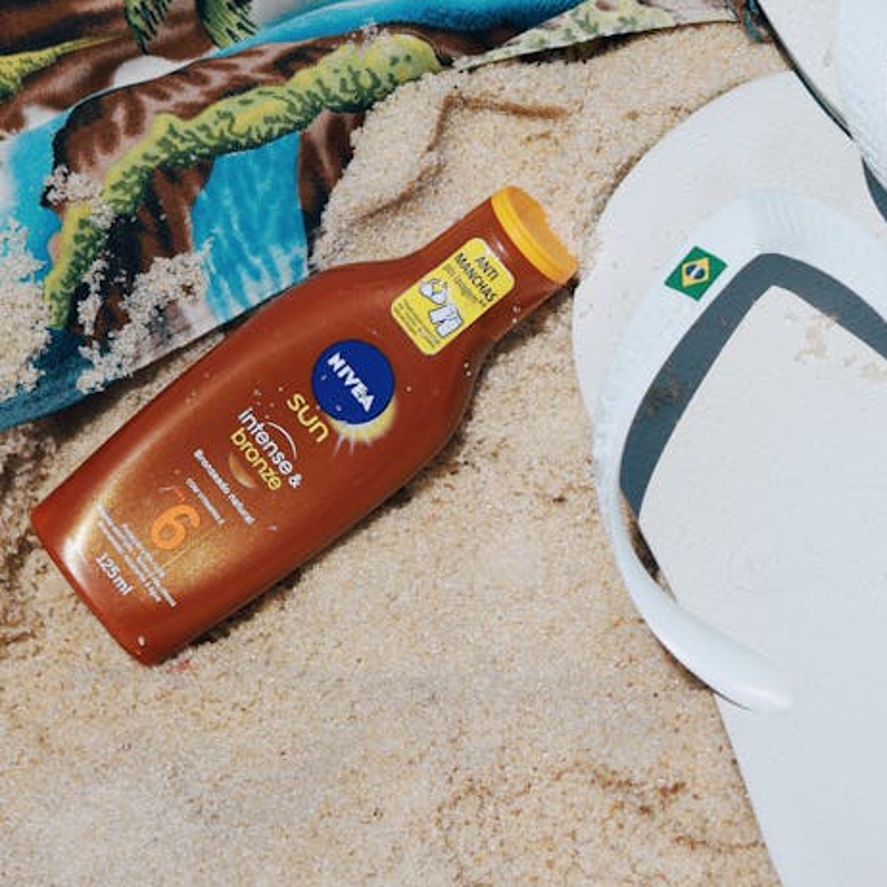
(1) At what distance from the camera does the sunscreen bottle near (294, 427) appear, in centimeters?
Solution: 61.8 centimeters
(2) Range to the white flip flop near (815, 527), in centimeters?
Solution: 62.0 centimeters
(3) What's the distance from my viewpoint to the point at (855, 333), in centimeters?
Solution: 63.4 centimeters
